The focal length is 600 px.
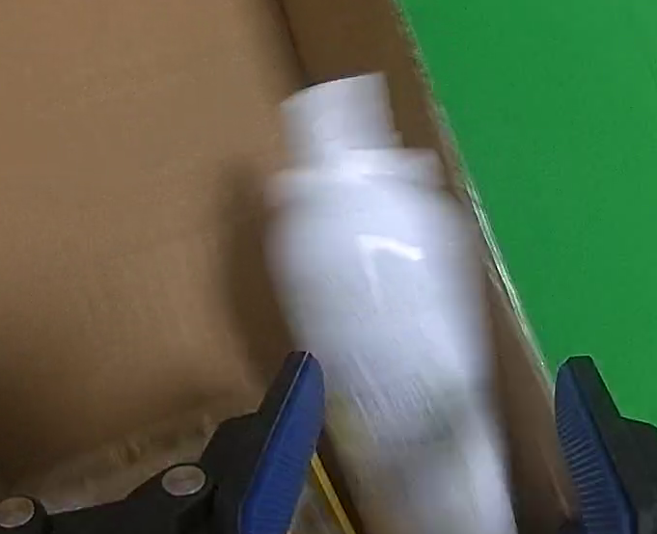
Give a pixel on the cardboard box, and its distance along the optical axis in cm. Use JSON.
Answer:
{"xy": [46, 82], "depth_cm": 19.9}

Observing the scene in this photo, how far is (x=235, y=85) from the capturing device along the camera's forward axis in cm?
21.9

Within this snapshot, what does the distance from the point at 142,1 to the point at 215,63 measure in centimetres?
4.2

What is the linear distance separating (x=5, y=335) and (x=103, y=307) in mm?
38

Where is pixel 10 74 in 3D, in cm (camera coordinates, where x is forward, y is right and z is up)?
(19.5, -12.5, 6.8)

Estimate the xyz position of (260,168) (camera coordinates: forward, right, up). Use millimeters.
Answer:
(216, -25, 36)

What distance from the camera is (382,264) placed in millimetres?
146

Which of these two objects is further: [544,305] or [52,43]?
[544,305]

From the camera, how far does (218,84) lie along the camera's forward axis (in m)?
0.217

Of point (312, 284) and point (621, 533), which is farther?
point (312, 284)

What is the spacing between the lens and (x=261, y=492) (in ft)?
0.268

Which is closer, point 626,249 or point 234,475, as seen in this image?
point 234,475

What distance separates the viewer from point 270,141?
0.715 ft

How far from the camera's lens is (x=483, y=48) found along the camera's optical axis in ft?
0.883

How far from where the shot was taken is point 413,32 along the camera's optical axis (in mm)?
259

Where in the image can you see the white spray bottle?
(404,363)

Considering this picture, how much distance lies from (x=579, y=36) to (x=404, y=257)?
0.740 feet

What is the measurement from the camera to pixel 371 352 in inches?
5.83

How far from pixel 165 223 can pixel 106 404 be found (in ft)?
0.215
